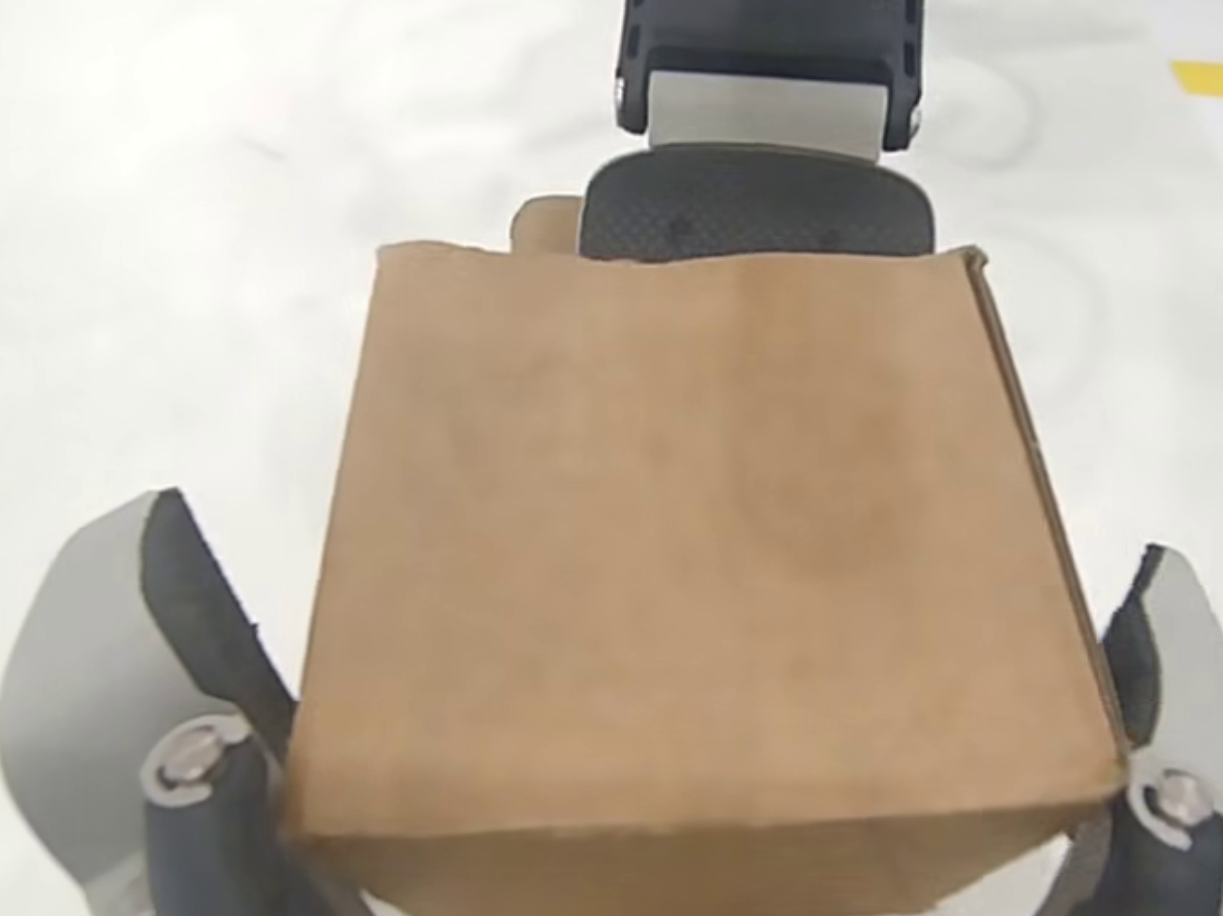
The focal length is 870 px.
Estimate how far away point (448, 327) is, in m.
0.11
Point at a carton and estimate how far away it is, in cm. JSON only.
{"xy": [698, 560], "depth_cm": 9.7}
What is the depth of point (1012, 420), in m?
0.11
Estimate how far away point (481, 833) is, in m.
0.08
